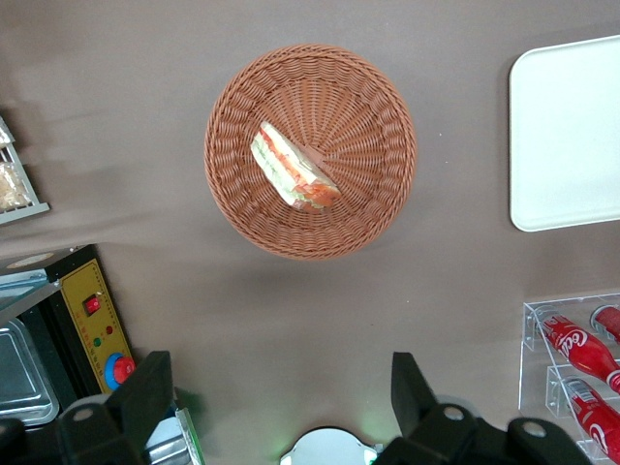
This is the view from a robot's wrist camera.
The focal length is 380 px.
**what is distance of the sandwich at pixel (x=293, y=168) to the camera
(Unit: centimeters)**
47.1 cm

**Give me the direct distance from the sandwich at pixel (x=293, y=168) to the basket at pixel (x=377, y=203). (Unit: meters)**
0.153 m

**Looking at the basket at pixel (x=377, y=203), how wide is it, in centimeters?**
29.0 cm

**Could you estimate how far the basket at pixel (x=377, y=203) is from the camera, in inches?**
22.0 in

